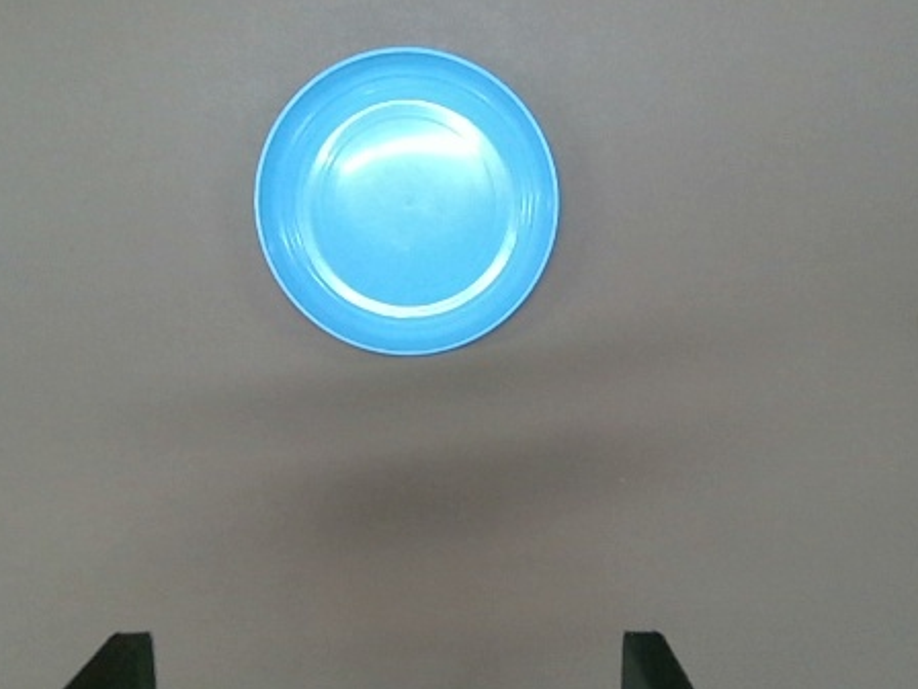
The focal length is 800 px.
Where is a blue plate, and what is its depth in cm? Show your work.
Location: (404, 175)
Endpoints: (407, 48), (407, 353)
Size in the image = 353 - 48 = 305 px
True size ≈ 19.7 cm
Distance from the camera = focal length · true size / size in the image = 800 · 19.7 / 305 = 51.7 cm
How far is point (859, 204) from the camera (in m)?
0.54
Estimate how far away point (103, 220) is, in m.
0.54
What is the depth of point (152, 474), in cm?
57.3
